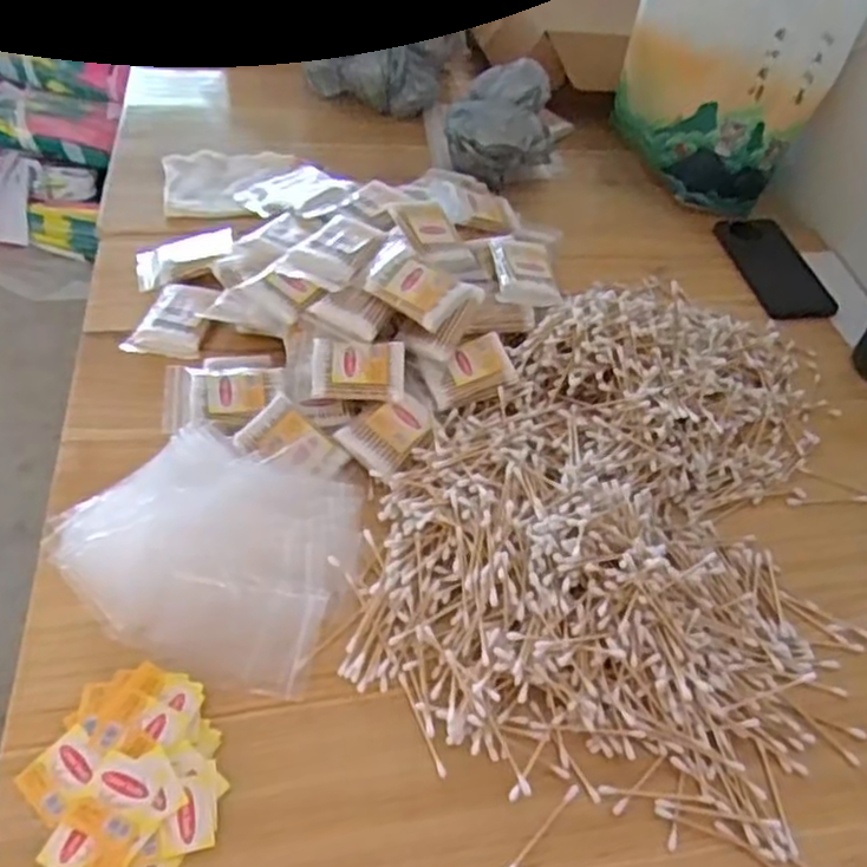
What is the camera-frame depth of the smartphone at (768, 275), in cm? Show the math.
Opposite edges: (716, 223), (835, 313)
Actual size across the line of sight ≈ 15.2 cm
Apparent size = √((835 - 716)² + (313 - 223)²) = 149 px
Focal length ≈ 810 px
Depth = focal length · actual size / apparent size = 810 · 15.2 / 149 = 82.6 cm
